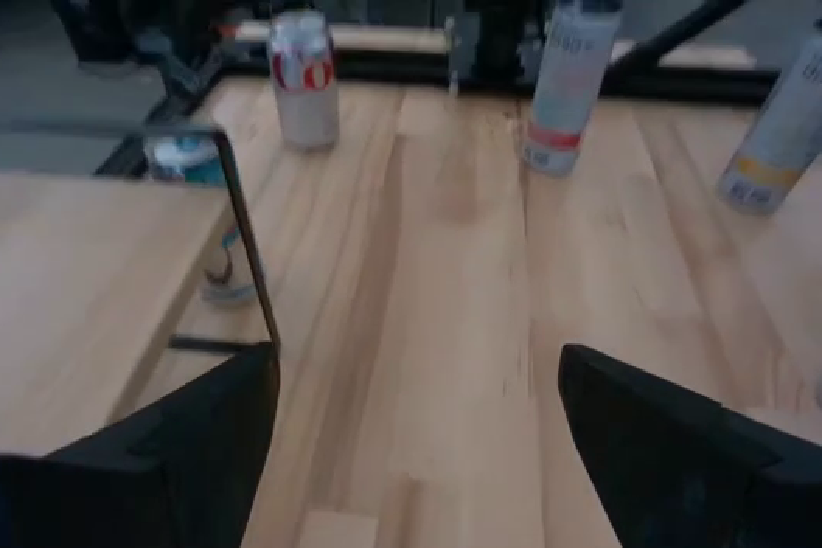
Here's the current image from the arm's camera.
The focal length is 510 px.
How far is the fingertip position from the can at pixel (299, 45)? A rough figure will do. That's about 18 inches.
